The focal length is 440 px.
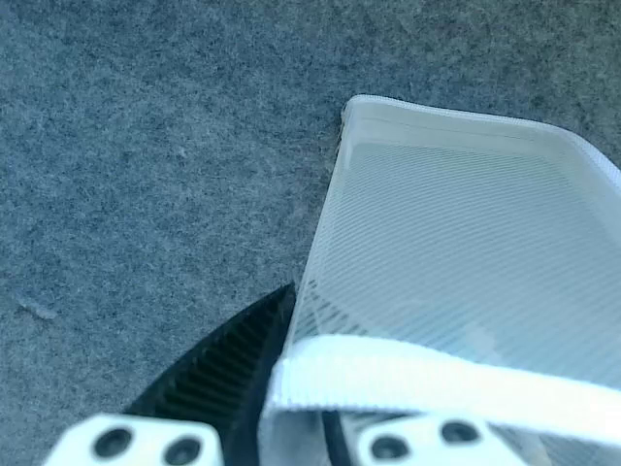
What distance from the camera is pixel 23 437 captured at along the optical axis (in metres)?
0.263

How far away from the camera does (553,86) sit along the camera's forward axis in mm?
257

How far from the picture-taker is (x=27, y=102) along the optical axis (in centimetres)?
25.5

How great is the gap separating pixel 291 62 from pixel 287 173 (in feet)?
0.210

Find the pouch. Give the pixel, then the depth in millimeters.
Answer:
[466,251], 226 millimeters

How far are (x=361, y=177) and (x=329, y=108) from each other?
47 millimetres

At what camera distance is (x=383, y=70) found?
0.840 feet

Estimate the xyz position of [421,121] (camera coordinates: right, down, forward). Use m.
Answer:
(0.062, -0.063, 0.249)

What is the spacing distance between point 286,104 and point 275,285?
0.352 feet

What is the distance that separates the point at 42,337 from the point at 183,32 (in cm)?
19.7

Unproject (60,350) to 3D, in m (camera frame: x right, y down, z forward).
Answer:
(-0.149, 0.070, 0.262)

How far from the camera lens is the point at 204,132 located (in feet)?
0.845

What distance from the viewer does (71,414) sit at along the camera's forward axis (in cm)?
26.3

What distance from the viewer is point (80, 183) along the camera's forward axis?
0.258m

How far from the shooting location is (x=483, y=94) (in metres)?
0.257
